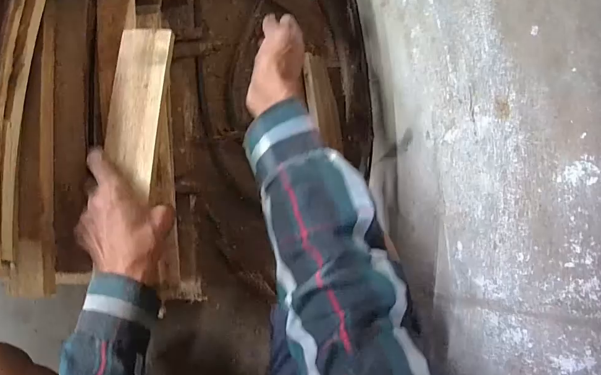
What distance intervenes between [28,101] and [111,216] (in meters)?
0.17

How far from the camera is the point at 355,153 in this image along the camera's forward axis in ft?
2.07

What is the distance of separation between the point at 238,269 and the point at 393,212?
0.860 ft

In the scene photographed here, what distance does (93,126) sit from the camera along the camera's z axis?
400 millimetres

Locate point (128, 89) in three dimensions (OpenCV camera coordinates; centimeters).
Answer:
(-17.5, -10.7, 36.2)

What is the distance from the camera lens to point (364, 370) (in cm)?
23.8

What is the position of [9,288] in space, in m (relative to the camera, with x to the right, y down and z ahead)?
(-0.303, 0.108, 0.307)

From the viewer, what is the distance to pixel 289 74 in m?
0.37

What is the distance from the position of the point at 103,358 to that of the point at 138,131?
226 mm

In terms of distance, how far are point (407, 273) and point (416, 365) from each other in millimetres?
253

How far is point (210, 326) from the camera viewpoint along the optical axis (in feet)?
1.91

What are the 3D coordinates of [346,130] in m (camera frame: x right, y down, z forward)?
(0.080, -0.095, 0.637)

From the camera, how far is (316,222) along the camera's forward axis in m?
0.32

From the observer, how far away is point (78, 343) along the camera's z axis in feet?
0.85

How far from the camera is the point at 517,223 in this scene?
28.3 cm

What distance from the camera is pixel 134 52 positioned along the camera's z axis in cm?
36.5
